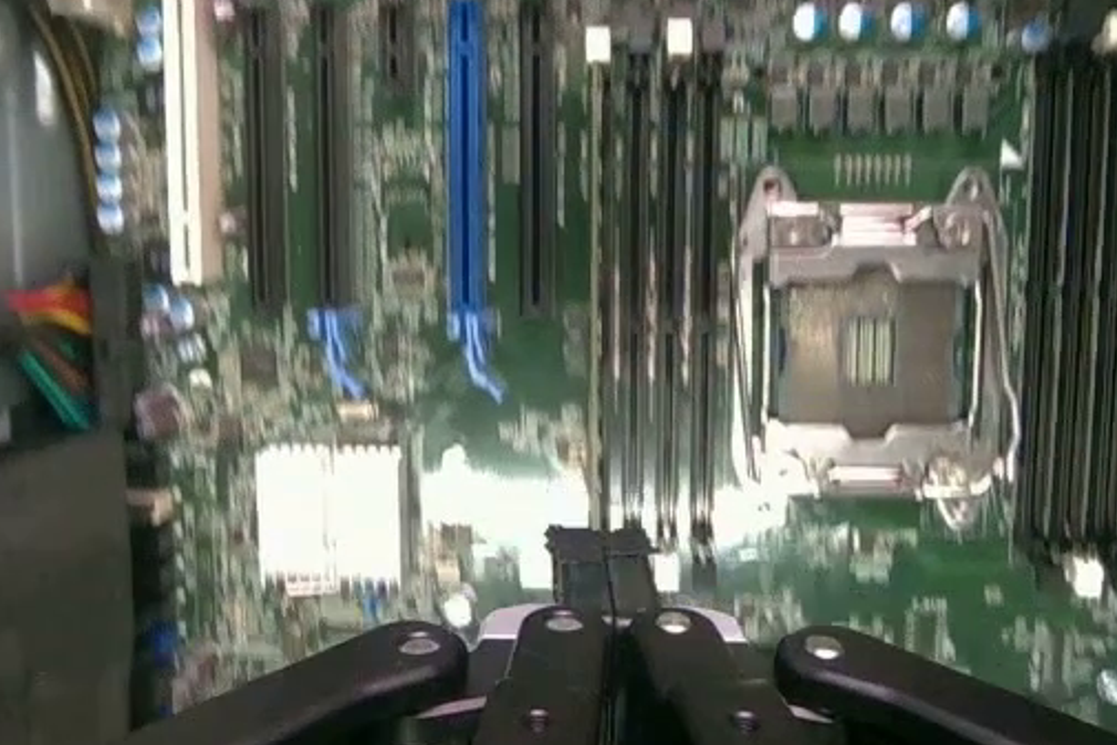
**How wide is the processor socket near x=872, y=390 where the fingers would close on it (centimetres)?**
7.6 cm

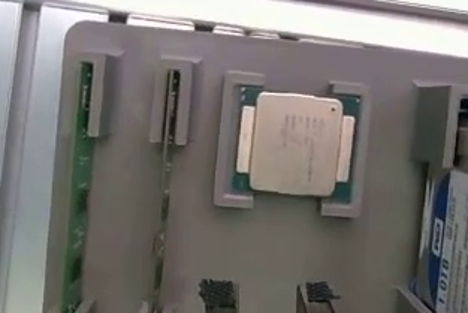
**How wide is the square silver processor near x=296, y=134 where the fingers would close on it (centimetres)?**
3.7 cm

